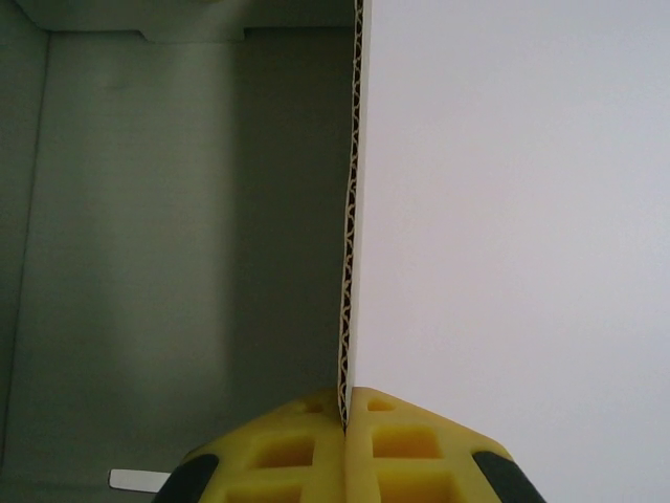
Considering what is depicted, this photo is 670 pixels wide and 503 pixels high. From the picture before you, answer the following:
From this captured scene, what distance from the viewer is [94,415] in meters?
0.132

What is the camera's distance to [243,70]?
14.2cm

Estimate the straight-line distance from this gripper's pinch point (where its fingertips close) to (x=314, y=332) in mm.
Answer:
43

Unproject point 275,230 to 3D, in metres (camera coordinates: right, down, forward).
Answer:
(-0.021, -0.007, 0.139)

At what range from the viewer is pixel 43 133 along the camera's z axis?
0.454 feet

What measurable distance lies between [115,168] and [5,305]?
56 mm

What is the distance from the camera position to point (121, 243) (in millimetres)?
136

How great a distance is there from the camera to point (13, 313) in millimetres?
132

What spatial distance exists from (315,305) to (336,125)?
6.1cm

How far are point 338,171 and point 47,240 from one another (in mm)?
100

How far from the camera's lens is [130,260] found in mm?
135

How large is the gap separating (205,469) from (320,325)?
3.01 inches

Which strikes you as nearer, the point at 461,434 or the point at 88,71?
the point at 461,434

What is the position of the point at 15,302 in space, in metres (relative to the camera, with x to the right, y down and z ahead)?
(-0.106, 0.017, 0.133)

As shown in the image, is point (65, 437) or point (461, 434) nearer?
point (461, 434)

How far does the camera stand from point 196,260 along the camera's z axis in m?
0.137

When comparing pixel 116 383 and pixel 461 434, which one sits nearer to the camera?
pixel 461 434

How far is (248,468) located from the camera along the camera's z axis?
6.2cm

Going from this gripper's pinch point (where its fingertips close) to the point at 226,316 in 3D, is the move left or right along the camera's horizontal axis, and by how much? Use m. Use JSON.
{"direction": "left", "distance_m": 0.038}

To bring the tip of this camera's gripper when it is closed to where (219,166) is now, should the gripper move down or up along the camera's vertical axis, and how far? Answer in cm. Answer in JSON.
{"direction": "up", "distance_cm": 6.5}

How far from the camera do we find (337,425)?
7.2 cm

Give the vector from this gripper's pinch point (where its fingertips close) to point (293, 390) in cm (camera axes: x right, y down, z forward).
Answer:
(-1.5, 1.1, 4.2)

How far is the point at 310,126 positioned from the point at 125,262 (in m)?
0.077

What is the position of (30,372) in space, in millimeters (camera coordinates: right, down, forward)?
(-99, 39, 131)
